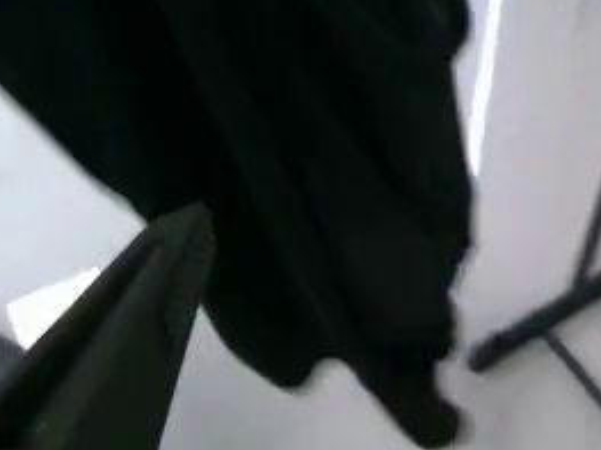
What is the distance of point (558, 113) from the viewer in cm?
143.5

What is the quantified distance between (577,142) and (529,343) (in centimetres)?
45.7

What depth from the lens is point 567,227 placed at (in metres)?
1.281

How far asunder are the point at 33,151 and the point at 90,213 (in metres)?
0.189

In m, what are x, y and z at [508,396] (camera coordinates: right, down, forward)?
(0.324, 0.268, 1.115)

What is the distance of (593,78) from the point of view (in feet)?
4.845

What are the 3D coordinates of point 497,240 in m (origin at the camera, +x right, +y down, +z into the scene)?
(0.350, 0.028, 1.282)

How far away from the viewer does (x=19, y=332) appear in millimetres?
1254

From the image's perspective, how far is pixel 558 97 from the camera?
1.459 metres

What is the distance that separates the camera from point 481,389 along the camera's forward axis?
44.44 inches

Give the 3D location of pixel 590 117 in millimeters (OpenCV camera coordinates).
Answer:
(583, -218, 1422)

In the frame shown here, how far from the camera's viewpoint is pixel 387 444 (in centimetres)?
109.9

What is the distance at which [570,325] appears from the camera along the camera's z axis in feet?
3.834

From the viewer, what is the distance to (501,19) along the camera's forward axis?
63.05 inches
